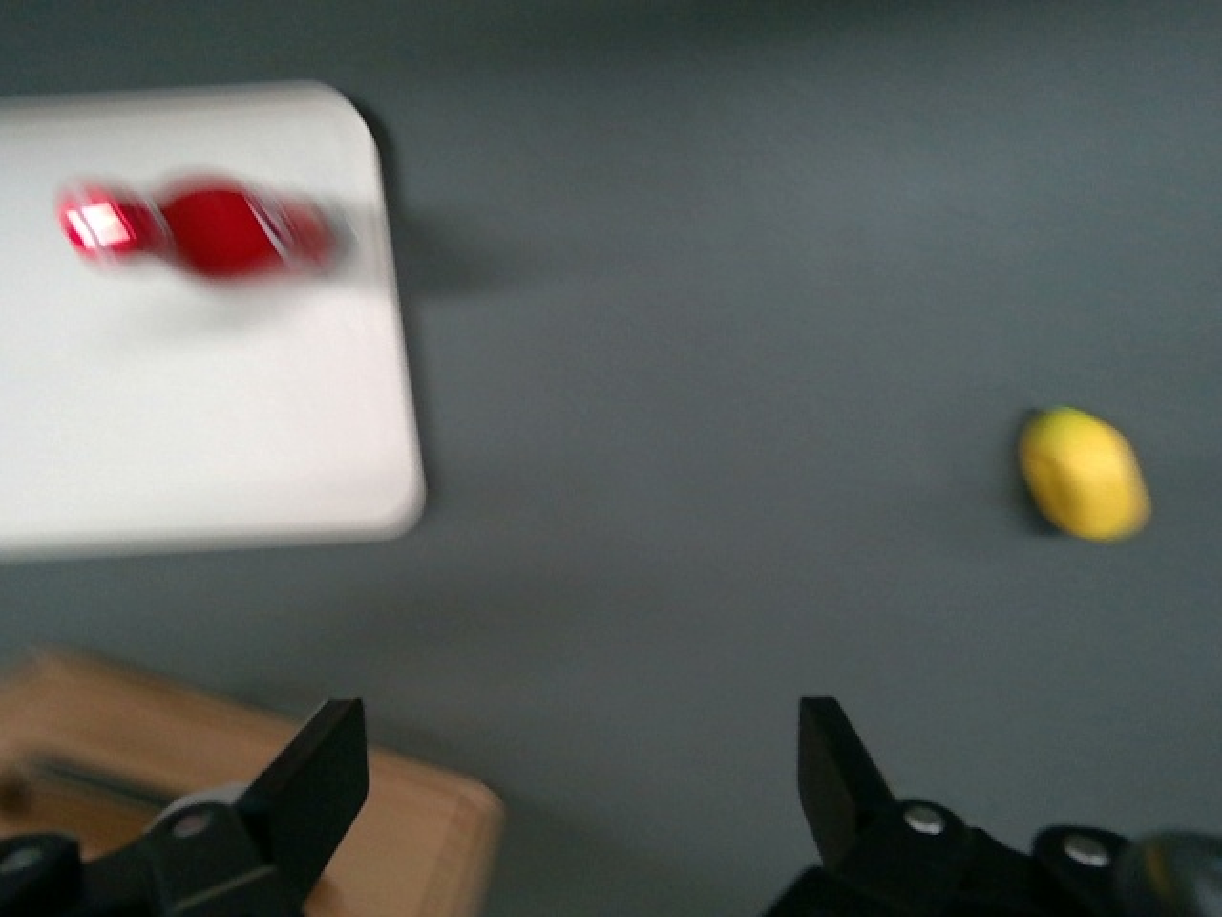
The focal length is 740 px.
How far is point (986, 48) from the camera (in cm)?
41.3
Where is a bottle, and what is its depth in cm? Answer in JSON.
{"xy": [201, 226], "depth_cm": 31.8}
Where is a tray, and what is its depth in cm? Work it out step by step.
Location: (212, 442)
Opposite edges: (190, 90), (214, 544)
Size in the image = sqrt((214 - 190)^2 + (544 - 90)^2) = 455 px
True size: about 28.3 cm
Depth = focal length * true size / size in the image = 740 * 28.3 / 455 = 46.0 cm
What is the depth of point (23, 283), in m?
0.452
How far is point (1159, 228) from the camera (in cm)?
43.7
